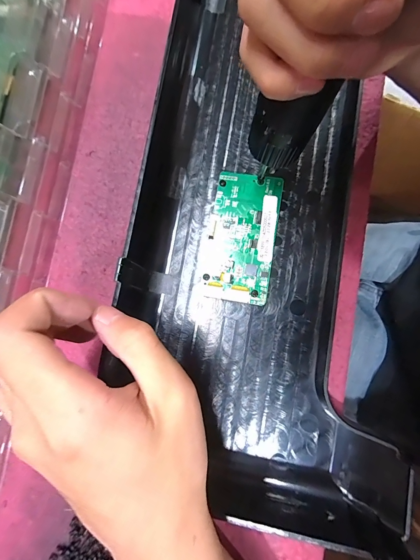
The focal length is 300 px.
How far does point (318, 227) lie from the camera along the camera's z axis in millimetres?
220

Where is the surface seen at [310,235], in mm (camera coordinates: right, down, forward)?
(74, -33, 219)

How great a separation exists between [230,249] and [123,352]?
0.114 metres

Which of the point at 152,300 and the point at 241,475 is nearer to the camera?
the point at 241,475

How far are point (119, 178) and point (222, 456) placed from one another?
220 mm

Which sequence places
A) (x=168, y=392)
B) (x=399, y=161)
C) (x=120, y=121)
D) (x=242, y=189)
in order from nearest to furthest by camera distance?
(x=168, y=392), (x=242, y=189), (x=120, y=121), (x=399, y=161)

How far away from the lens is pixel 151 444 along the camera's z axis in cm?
11.8

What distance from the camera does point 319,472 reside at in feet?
0.635

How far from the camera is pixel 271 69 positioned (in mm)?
114

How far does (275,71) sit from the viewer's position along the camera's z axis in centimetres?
11.4

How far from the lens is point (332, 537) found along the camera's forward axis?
159 mm

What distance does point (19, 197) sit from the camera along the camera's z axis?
209 millimetres

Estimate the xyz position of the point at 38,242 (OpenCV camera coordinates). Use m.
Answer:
(-0.136, -0.030, 0.236)

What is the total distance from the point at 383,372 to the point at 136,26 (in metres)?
0.431

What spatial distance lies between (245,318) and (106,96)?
0.220 metres

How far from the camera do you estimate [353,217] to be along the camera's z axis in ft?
0.722

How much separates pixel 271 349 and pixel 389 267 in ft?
0.808

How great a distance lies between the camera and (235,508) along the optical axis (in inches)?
6.56

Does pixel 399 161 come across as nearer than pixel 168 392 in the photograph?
No

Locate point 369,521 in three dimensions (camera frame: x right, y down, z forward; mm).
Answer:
(92, 139, 172)

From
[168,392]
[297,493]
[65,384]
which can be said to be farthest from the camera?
[297,493]

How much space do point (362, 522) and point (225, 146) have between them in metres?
0.255

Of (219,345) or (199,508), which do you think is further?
(219,345)
